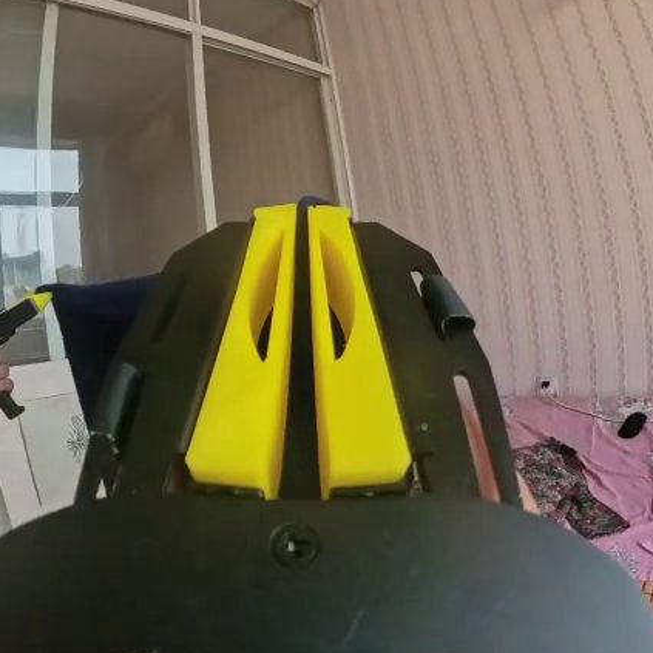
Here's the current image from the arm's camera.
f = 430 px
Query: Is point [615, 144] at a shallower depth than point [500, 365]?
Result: Yes.
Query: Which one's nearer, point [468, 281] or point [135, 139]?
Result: point [135, 139]
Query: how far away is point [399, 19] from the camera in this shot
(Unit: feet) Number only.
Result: 7.0
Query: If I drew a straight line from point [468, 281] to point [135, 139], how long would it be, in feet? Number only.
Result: 6.0
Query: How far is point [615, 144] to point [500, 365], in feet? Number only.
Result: 4.0
